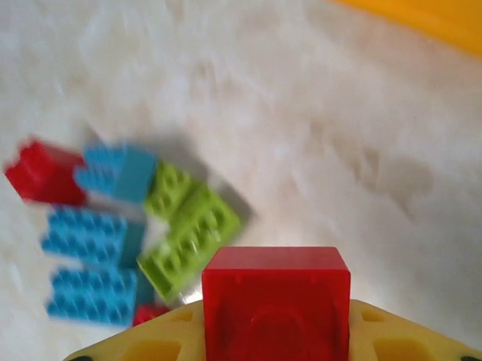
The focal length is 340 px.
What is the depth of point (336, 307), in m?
0.070
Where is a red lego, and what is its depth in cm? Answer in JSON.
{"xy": [277, 301], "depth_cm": 7.1}
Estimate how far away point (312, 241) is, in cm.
18.6
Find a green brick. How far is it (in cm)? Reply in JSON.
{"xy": [205, 223], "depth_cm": 20.0}
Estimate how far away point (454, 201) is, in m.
0.168
